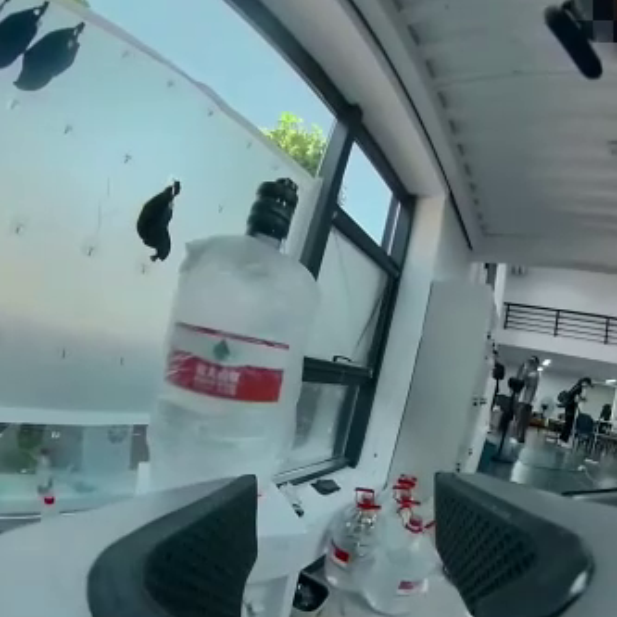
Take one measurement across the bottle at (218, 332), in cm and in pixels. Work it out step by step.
Actual span ≈ 22.4 cm
Opposite edges: (169, 324), (302, 348)
Span in the image = sqrt((302 - 169)^2 + (348 - 324)^2) = 135 px
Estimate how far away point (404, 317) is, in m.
1.97
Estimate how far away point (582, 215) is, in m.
1.95
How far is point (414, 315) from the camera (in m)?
1.94
